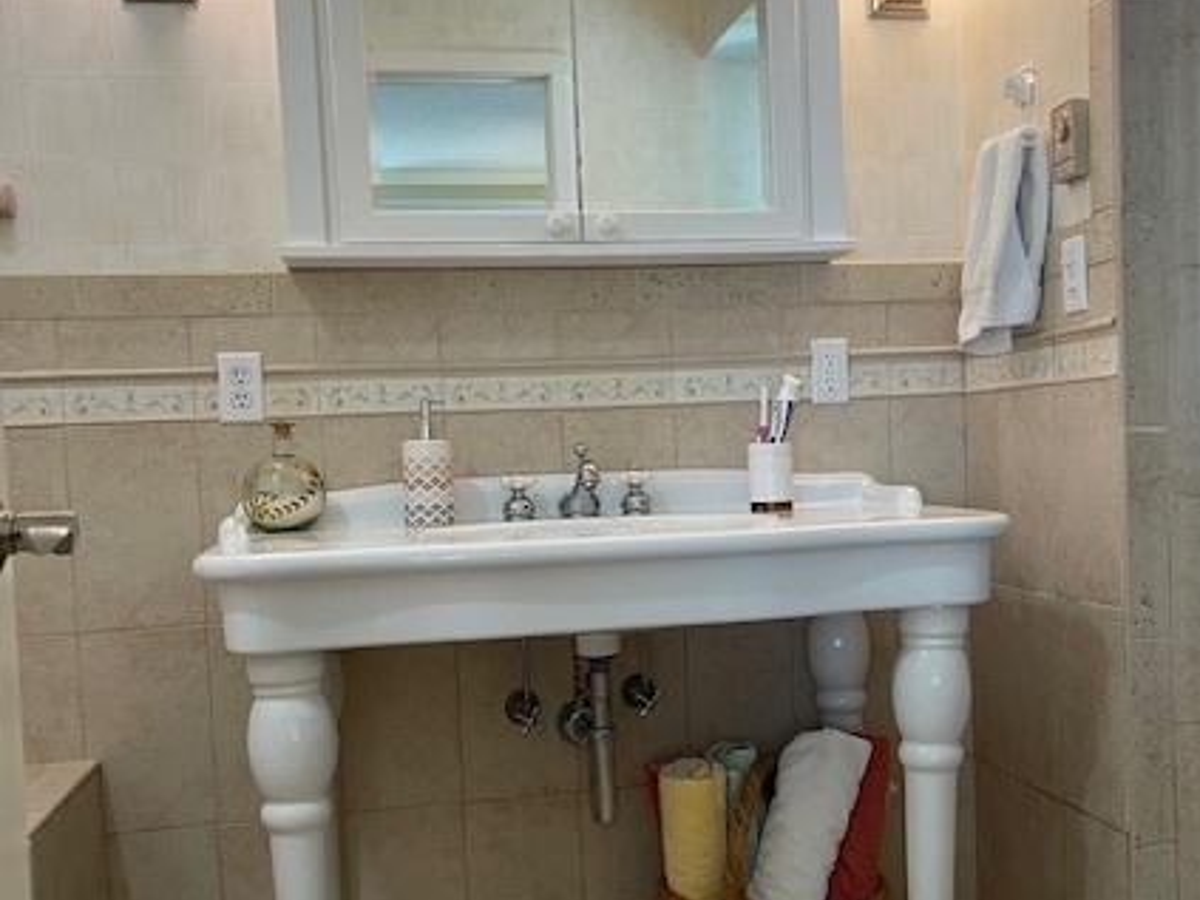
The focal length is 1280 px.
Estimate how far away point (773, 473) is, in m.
1.855
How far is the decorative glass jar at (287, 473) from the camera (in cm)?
179.7
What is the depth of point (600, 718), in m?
1.964
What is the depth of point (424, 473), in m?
1.912
